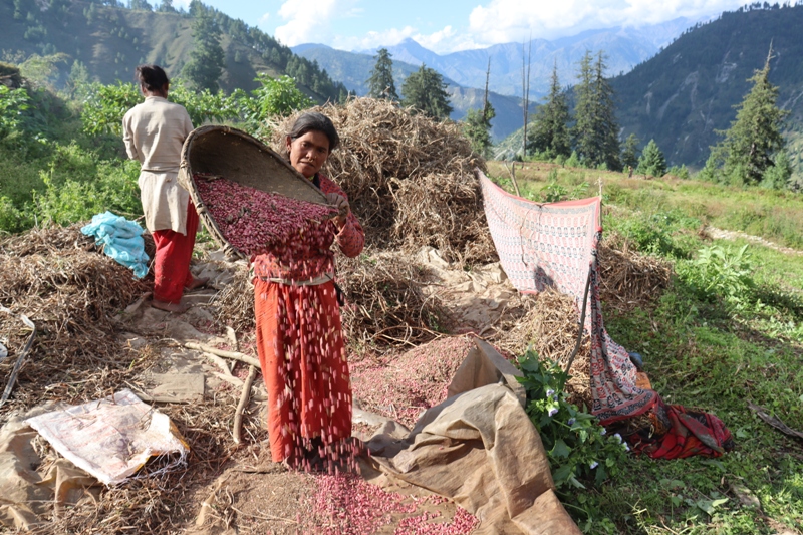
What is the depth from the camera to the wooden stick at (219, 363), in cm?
337.1
